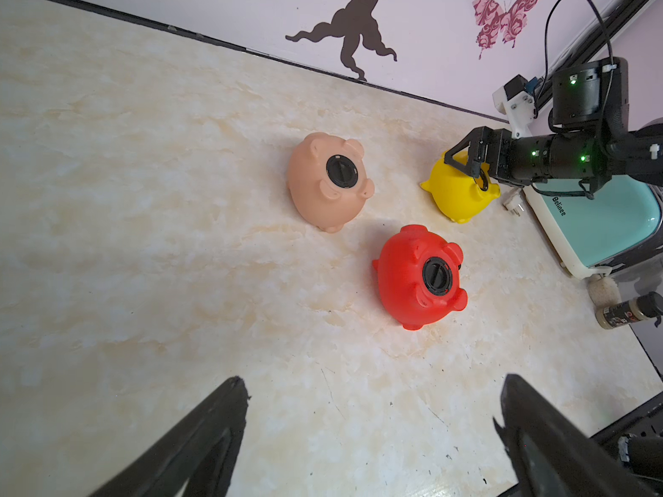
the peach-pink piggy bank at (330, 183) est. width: 11.4 centimeters.
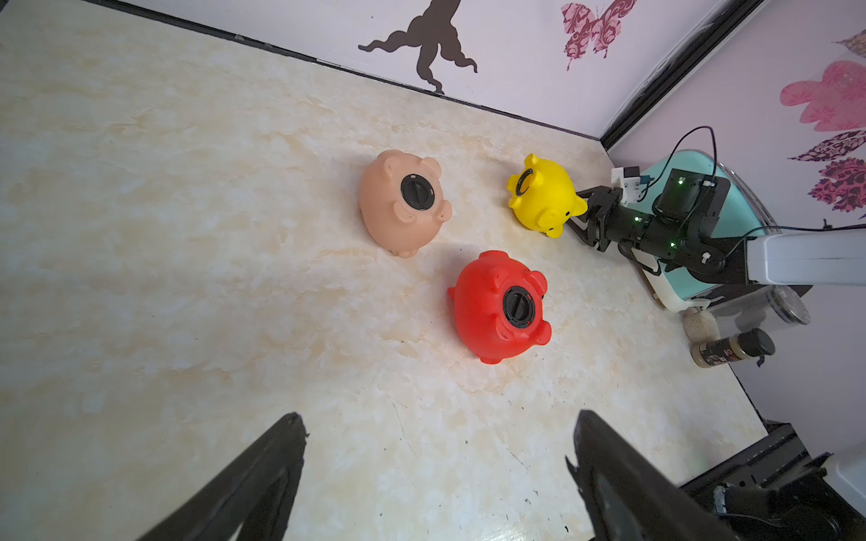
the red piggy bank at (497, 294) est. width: 10.3 centimeters.
